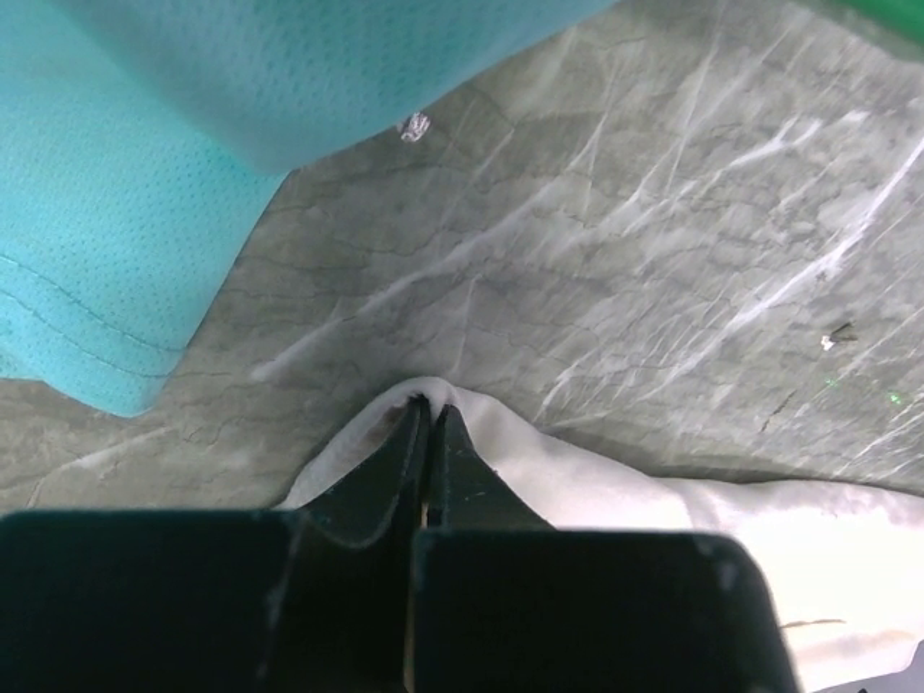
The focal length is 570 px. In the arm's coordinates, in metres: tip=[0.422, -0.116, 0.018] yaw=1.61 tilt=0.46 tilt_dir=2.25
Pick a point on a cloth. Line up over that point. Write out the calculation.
Cloth: at (835, 547)
Spot straight below the gripper: (430, 404)
Error right in the picture ≈ 0.229 m
Error up in the picture ≈ -0.166 m
Picture right, in the arm's axes = (cos(yaw), sin(yaw)) = (cos(1.61), sin(1.61)) = (-0.039, 0.999)
Picture up, in the arm's axes = (-sin(yaw), cos(yaw)) = (-0.999, -0.039)
Move = error right × picture right + error up × picture up = 0.229 × (-0.039, 0.999) + (-0.166) × (-0.999, -0.039) = (0.157, 0.235) m
Target = tip + move = (0.422, -0.116) + (0.157, 0.235) = (0.579, 0.119) m
Distance to move = √(0.157² + 0.235²) = 0.283 m
Lined up already (within 0.02 m)? 0.283 ≥ 0.02, so no
